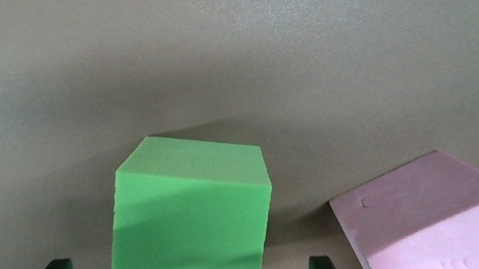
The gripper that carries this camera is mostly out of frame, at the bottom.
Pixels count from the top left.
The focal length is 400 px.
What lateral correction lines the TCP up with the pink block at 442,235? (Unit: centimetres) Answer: 9.7 centimetres to the right
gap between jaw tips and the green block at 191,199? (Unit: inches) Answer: 1.2 inches
